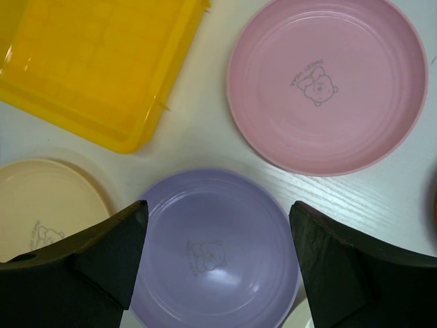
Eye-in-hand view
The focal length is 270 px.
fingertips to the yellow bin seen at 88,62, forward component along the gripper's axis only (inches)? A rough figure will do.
9in

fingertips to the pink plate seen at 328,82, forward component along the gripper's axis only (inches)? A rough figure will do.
7in

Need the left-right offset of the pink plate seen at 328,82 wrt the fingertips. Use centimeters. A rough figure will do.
right 12cm

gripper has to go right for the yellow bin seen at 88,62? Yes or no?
no

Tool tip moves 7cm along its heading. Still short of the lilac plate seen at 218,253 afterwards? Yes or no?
no

